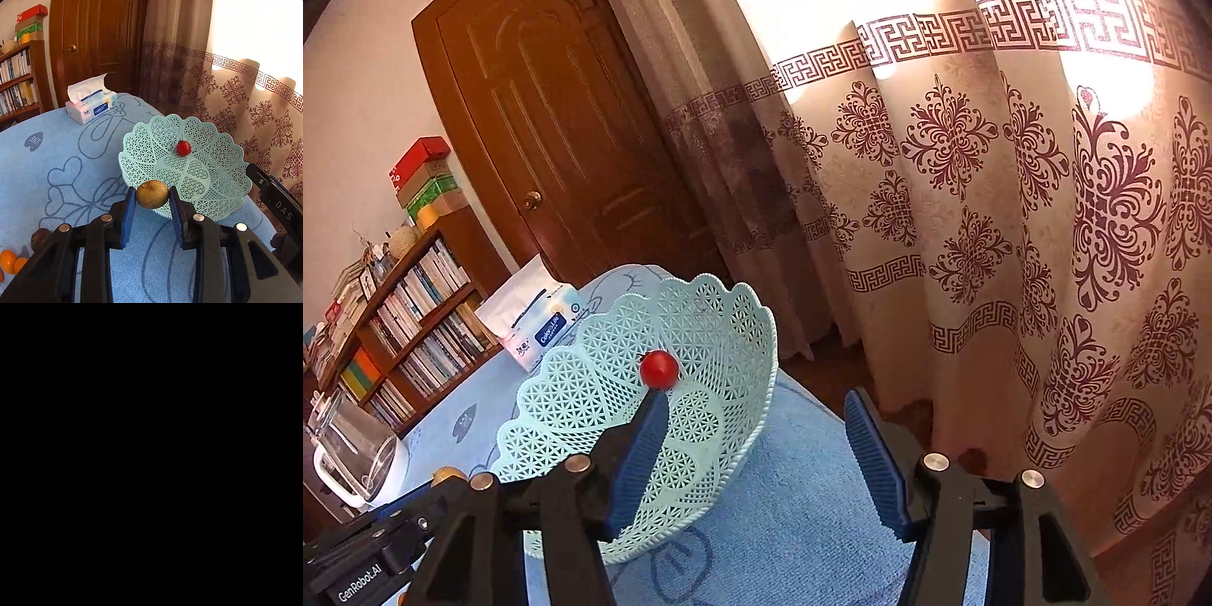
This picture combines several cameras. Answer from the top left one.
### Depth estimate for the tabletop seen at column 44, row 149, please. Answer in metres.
0.261

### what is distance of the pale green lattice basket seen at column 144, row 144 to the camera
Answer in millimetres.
262

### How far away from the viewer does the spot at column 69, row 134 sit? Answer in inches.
12.0

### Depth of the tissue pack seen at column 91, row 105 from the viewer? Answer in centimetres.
32.7

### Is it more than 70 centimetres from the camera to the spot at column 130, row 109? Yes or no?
no

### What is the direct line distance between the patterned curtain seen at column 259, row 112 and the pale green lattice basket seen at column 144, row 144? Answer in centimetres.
40.9

